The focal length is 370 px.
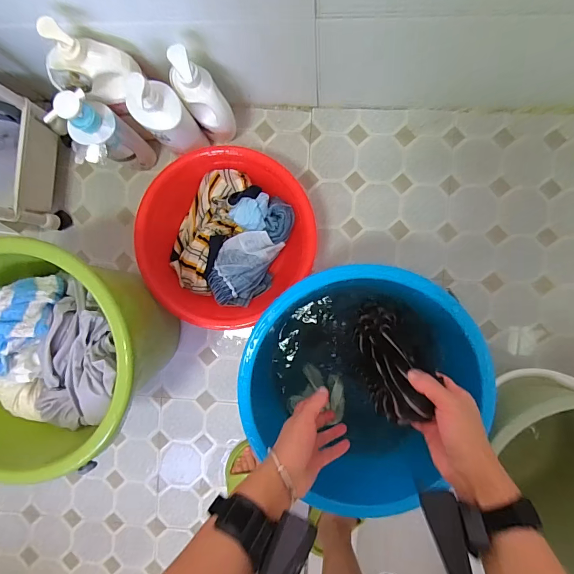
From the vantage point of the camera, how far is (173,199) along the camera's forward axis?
721 mm

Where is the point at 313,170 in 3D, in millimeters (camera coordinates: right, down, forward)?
(56, -247, 784)

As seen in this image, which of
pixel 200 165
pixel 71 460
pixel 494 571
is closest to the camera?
pixel 494 571

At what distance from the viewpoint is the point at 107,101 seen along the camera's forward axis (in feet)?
1.993

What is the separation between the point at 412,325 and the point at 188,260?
450 millimetres

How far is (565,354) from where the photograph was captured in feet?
2.474

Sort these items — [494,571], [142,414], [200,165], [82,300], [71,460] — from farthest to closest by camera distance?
[142,414] > [200,165] > [82,300] > [71,460] > [494,571]

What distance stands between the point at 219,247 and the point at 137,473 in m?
0.555

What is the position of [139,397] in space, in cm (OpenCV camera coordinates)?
(-32.5, 24.4, 81.3)

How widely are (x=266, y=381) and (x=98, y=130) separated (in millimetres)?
500

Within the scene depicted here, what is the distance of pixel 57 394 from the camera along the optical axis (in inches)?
22.68

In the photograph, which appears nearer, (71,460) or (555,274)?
(71,460)

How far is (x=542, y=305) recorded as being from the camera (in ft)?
2.483

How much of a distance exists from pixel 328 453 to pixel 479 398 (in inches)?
8.45

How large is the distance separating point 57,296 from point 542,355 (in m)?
0.913

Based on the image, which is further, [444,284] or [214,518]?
[444,284]

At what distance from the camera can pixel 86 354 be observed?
0.560 m

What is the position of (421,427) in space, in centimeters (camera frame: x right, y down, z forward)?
(15.8, 16.6, 43.4)

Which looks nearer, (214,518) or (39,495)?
(214,518)

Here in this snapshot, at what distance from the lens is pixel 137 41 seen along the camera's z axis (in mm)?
588

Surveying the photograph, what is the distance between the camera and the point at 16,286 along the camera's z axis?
1.801 feet

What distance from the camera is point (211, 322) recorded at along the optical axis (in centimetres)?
72.7

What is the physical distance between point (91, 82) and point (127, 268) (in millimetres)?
363
